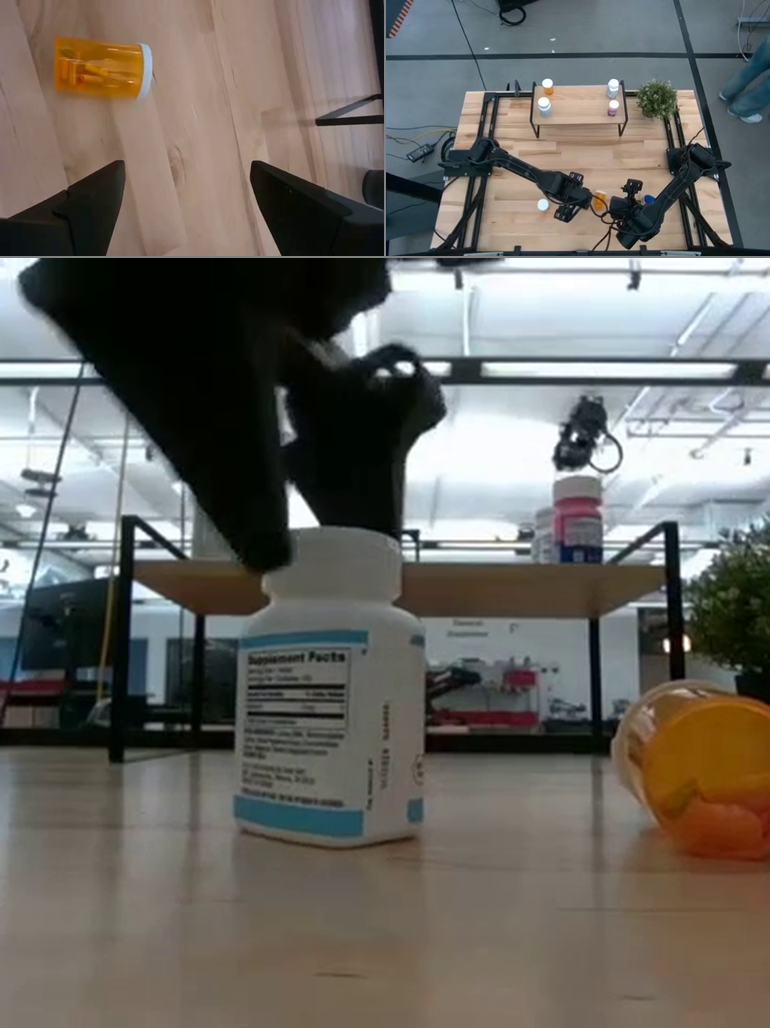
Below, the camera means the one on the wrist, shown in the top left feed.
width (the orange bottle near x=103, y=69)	4.1 centimeters
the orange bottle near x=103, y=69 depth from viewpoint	17.3 centimeters
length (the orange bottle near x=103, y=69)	7.1 centimeters
